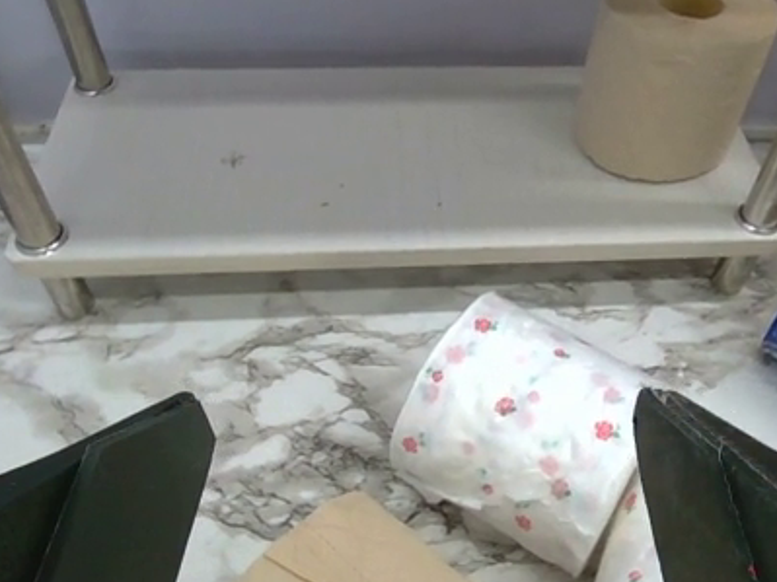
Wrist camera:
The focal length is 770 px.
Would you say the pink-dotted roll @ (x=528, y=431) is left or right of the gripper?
right
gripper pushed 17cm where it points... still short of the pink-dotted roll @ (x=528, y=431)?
no
